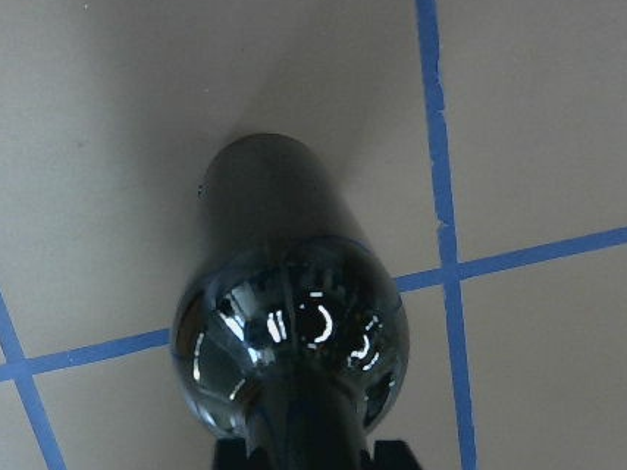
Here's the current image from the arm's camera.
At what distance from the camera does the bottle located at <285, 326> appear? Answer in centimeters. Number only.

18.3

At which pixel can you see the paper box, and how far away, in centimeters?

Paper box not visible.

